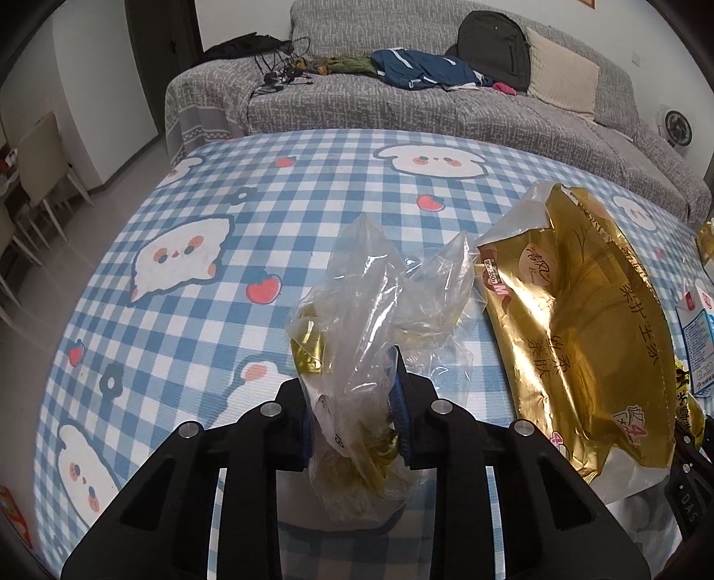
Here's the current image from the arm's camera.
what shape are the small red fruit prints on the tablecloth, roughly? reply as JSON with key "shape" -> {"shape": "heart"}
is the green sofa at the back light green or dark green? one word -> Grey
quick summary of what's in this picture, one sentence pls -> A black gripper holds a crumpled clear plastic bag over a checked tablecloth, with a gold foil bag to the right and a sofa with clothes and bags on it behind.
What's the camera's distance to the blue checked tablecloth near <268, 201>? Tell me briefly. -> Maybe 222 millimetres.
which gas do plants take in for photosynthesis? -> Carbon dioxide
What is the depth separation between the spot at <284, 485> and the spot at <196, 312>, the farther of the two? Tell me briefly. -> Around 57 millimetres deeper.
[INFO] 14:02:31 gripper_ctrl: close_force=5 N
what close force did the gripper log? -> 5 N
